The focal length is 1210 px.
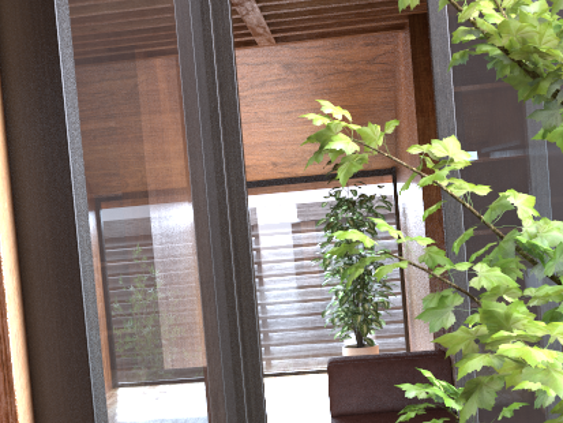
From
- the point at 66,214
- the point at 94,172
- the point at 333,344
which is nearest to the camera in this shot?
the point at 66,214

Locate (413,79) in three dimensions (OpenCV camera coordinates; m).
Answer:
(0.69, -0.69, 6.47)

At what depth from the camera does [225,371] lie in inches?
117

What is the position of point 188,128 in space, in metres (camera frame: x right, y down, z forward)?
(-0.20, -0.18, 2.66)

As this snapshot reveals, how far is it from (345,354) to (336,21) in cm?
343

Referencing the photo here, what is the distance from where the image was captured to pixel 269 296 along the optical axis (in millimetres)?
9562

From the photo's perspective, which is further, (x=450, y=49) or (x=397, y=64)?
(x=397, y=64)

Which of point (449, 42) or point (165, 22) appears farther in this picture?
point (449, 42)

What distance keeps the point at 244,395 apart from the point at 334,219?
19.5 feet

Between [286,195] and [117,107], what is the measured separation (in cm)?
773

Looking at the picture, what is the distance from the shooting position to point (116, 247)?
1.71 m

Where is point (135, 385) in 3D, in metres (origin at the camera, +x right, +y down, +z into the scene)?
(-0.21, 0.26, 1.75)

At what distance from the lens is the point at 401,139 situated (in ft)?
26.9

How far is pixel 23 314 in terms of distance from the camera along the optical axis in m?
1.14

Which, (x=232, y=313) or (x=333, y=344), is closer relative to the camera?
(x=232, y=313)

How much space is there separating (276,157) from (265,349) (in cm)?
154

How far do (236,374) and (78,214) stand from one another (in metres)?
2.03

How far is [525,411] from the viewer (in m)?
3.17

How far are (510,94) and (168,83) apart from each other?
110cm

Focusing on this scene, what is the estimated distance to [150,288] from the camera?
6.44 feet

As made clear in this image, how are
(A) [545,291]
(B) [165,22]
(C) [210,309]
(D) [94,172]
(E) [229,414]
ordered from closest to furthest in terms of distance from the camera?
1. (D) [94,172]
2. (A) [545,291]
3. (B) [165,22]
4. (C) [210,309]
5. (E) [229,414]

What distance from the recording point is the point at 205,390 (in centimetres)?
254

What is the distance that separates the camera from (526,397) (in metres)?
3.17
